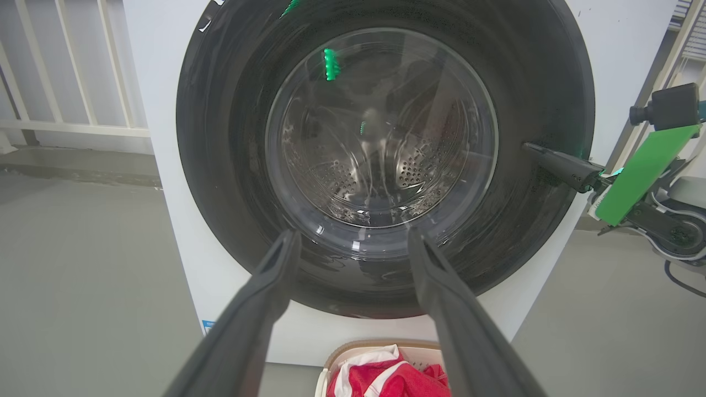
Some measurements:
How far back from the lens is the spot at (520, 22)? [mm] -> 267 mm
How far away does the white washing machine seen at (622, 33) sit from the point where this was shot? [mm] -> 271 mm
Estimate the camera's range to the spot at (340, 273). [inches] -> 17.1 in
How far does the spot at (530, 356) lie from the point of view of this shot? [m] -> 0.666 m
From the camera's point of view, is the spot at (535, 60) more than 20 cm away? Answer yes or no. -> yes
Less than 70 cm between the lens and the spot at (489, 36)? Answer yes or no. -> yes
